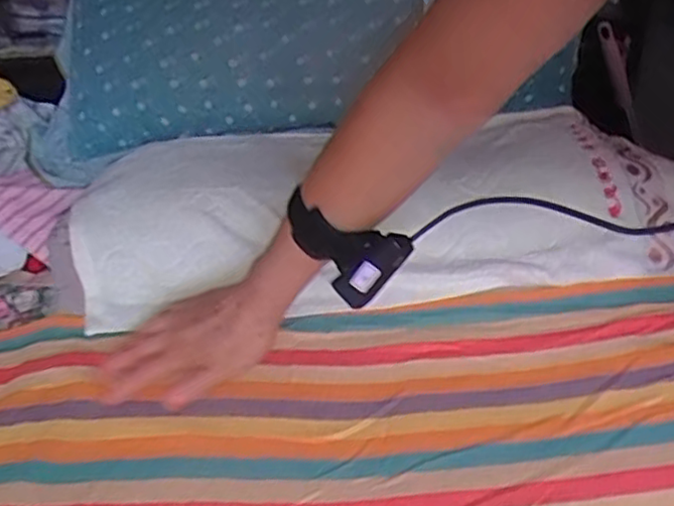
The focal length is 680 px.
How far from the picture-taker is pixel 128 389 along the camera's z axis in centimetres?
62.2

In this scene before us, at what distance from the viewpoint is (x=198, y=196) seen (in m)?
0.74

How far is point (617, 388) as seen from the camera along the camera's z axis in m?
0.61

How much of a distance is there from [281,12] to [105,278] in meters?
0.39

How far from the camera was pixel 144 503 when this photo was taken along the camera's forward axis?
0.54 m

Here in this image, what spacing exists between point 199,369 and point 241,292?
7.6 cm

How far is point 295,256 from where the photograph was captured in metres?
0.56

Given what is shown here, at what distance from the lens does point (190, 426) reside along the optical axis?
60.0 centimetres

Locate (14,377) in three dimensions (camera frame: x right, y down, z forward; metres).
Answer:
(-0.309, 0.119, 0.673)

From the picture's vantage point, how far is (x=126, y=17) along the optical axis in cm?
84.1

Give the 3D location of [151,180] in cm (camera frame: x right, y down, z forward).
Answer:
(-20.6, -8.0, 77.4)

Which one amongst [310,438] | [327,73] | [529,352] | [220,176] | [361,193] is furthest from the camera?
[327,73]

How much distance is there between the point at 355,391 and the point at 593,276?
0.925 ft

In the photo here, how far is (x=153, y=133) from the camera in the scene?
0.88m

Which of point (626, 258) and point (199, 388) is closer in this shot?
point (199, 388)

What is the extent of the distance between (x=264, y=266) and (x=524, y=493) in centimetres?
27.9

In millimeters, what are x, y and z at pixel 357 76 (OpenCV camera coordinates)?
(26, -224, 865)

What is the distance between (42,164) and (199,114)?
21.0 centimetres

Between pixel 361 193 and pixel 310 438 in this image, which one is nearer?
pixel 361 193

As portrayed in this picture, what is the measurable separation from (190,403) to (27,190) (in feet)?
1.33

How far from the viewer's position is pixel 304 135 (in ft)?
2.83

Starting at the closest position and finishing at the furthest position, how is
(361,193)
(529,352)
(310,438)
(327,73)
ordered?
(361,193), (310,438), (529,352), (327,73)
